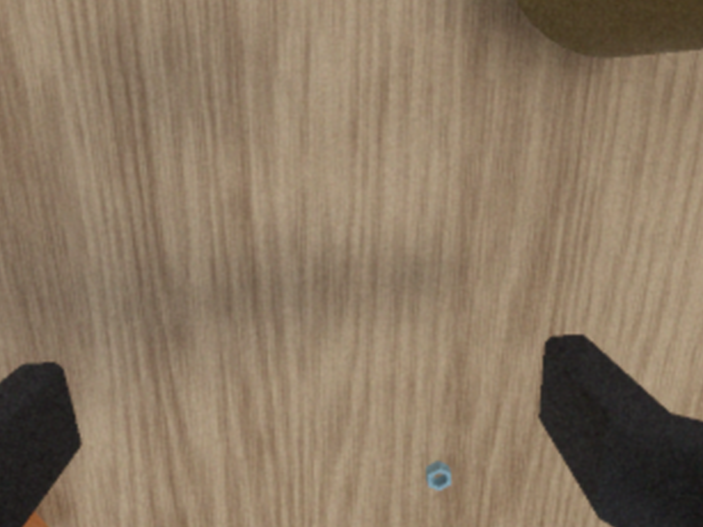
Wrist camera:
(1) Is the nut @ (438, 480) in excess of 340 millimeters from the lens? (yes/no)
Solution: No.
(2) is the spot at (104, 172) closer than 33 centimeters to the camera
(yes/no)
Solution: Yes.
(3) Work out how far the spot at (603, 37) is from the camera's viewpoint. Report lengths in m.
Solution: 0.139 meters.
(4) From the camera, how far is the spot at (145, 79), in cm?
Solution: 16.2 centimeters.
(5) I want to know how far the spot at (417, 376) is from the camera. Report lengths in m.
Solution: 0.203 meters.
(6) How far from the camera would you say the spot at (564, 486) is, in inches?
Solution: 8.9 inches.
